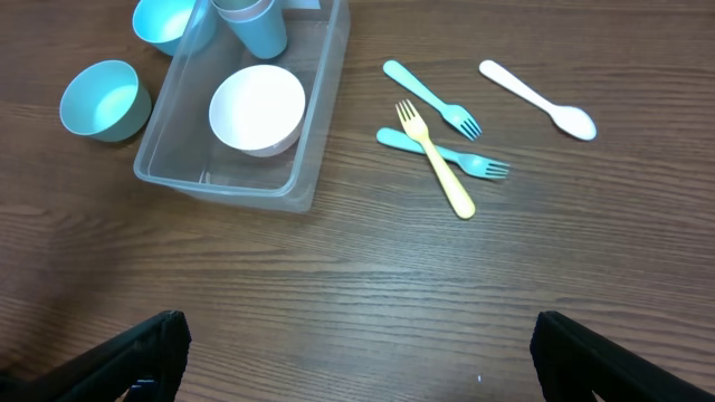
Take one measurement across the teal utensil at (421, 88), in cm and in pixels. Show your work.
True size ≈ 15.6 cm
Edges: (387, 61), (480, 134)
Apparent size = sqrt((480 - 387)^2 + (134 - 61)^2) = 118 px
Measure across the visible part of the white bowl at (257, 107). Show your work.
True size ≈ 11.3 cm
Edges: (248, 153), (266, 64)
Apparent size = sqrt((266 - 248)^2 + (153 - 64)^2) = 91 px
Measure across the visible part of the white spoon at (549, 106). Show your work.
True size ≈ 15.6 cm
Edges: (479, 67), (596, 133)
Apparent size = sqrt((596 - 479)^2 + (133 - 67)^2) = 134 px
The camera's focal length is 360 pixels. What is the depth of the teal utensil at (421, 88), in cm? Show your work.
Distance from the camera = focal length * true size / apparent size = 360 * 15.6 / 118 = 47.6 cm
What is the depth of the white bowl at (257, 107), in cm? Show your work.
Distance from the camera = focal length * true size / apparent size = 360 * 11.3 / 91 = 44.7 cm
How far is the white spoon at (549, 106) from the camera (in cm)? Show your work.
Distance from the camera = focal length * true size / apparent size = 360 * 15.6 / 134 = 41.9 cm
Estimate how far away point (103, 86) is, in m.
0.538
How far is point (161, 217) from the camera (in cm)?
47.4
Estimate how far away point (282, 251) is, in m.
0.430
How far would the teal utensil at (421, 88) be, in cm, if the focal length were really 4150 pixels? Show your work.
Distance from the camera = focal length * true size / apparent size = 4150 * 15.6 / 118 = 548.6 cm
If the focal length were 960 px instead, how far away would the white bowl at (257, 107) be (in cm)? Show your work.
Distance from the camera = focal length * true size / apparent size = 960 * 11.3 / 91 = 119.2 cm
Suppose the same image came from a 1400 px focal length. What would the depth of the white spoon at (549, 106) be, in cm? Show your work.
Distance from the camera = focal length * true size / apparent size = 1400 * 15.6 / 134 = 163.0 cm
